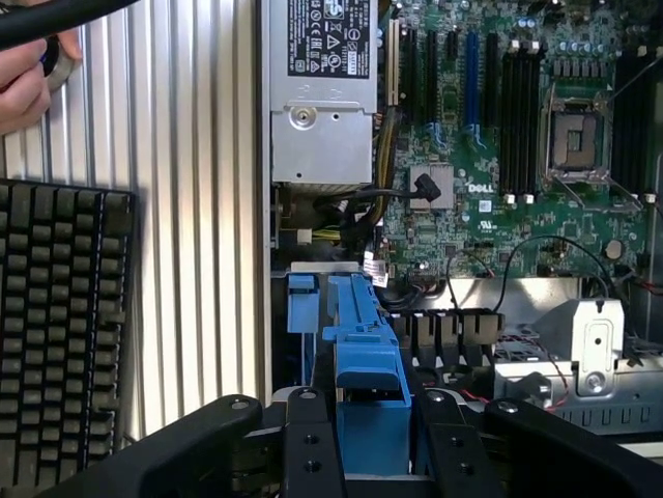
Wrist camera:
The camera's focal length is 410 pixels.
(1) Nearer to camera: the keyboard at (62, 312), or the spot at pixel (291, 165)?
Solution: spot at pixel (291, 165)
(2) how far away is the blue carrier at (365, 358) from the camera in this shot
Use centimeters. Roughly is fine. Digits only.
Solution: 12
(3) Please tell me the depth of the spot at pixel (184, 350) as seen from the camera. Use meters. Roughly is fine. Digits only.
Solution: 0.43
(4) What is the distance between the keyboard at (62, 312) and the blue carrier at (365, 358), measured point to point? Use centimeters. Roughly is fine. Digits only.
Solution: 36
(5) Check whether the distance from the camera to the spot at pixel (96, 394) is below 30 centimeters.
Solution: no
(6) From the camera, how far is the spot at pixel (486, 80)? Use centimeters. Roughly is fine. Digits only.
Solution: 41
